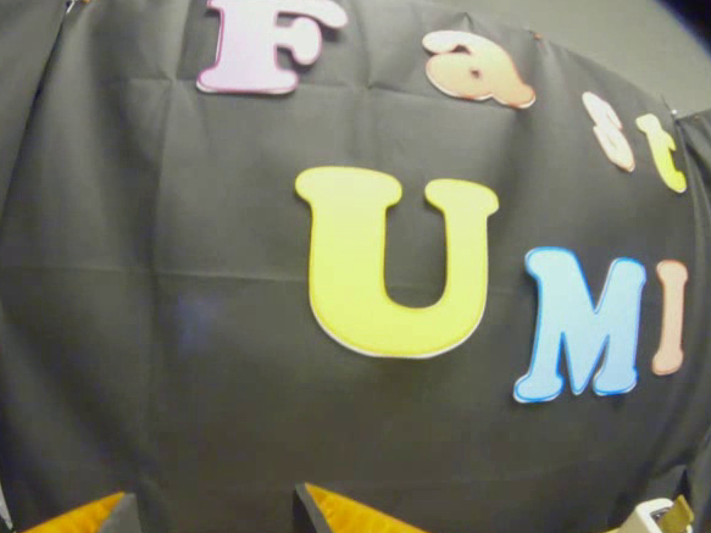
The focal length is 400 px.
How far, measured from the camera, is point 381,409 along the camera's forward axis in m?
0.593

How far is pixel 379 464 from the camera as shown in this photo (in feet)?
1.916

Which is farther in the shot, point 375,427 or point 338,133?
point 338,133

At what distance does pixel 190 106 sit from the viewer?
2.088 ft

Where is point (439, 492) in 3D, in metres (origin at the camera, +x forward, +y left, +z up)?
(0.586, -0.190, -0.436)

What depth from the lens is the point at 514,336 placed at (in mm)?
646

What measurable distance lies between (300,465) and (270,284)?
0.347 metres

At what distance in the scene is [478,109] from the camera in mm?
721

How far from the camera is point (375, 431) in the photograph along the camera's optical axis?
1.931ft

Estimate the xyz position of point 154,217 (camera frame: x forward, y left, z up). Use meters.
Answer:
(0.580, 0.327, 0.098)

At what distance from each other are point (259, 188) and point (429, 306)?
35.5 centimetres

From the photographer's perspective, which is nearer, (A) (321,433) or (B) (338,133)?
(A) (321,433)

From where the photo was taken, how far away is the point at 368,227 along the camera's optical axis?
635mm

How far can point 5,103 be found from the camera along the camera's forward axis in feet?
1.559

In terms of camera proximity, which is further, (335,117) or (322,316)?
(335,117)

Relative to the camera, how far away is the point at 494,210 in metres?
0.685

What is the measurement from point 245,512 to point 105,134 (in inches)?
33.53

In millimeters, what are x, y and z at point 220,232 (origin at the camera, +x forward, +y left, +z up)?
(597, 215, 64)

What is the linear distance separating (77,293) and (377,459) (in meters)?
0.600

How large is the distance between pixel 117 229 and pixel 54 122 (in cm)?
31.9

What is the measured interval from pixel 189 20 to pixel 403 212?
68.4 cm
